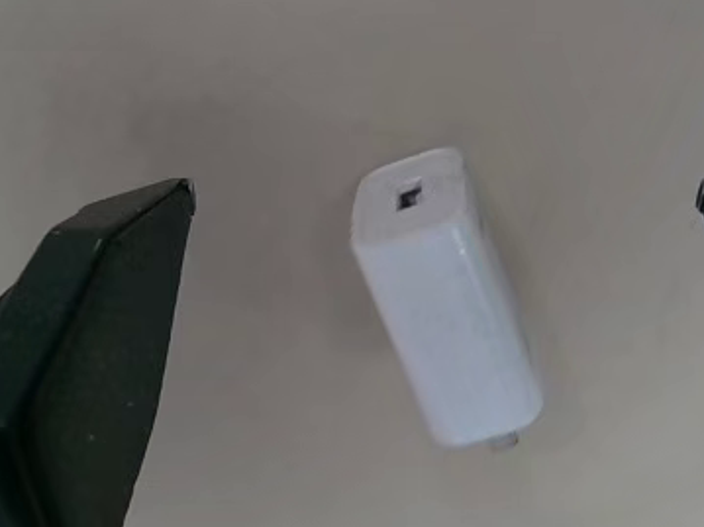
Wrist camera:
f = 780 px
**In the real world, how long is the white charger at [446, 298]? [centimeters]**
5.6 cm.

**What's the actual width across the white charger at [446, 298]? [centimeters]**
About 2.3 cm across.

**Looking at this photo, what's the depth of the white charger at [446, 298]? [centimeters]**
Maybe 13.4 cm.

